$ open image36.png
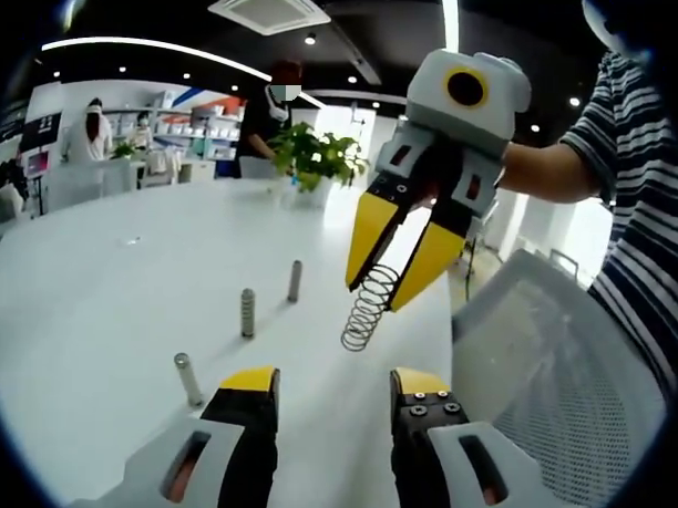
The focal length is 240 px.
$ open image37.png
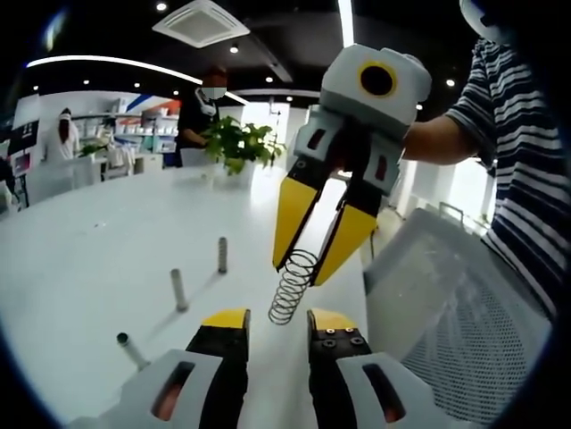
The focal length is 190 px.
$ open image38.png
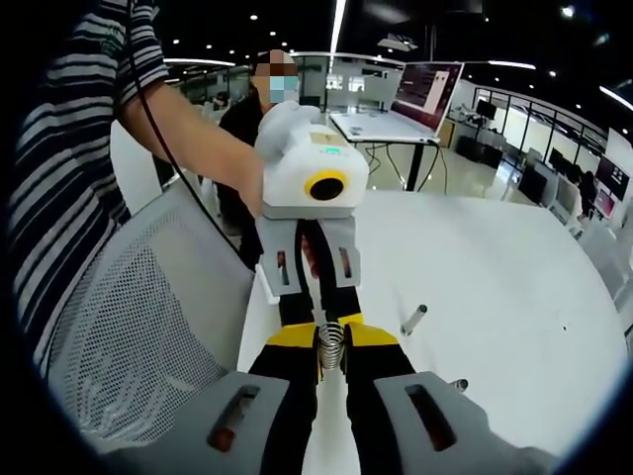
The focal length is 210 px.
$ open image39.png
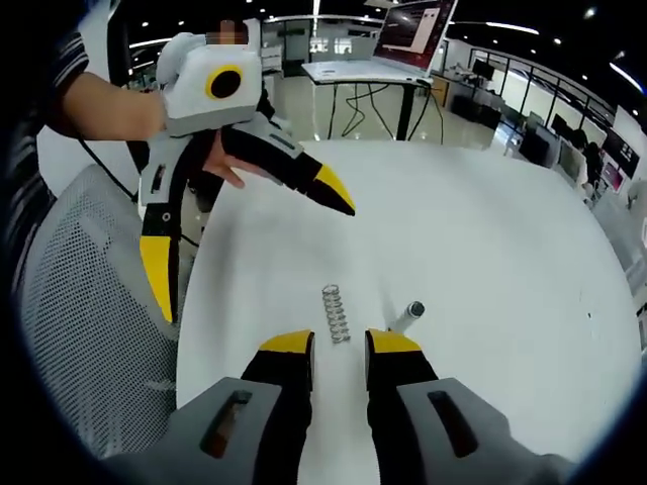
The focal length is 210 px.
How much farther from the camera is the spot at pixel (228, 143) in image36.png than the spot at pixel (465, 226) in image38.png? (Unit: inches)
145.7in.

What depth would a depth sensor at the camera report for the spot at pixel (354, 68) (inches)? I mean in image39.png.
Around 15.1in.

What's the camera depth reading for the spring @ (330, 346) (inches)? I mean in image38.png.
Around 4.3in.

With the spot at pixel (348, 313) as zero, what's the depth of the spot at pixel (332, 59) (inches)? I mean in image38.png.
Around 149.3in.

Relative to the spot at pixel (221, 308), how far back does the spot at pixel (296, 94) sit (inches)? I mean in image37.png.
Around 153.0in.

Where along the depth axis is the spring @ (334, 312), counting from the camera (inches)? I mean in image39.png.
Around 7.1in.

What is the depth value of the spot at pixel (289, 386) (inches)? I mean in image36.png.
Around 7.2in.

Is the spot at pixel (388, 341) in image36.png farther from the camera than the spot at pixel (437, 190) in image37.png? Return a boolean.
False

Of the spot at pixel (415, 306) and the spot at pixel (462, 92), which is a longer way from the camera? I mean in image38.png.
The spot at pixel (462, 92).

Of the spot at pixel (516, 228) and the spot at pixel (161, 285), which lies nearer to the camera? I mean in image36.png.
The spot at pixel (161, 285).

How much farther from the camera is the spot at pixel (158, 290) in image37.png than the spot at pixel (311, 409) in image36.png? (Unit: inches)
1.6in.

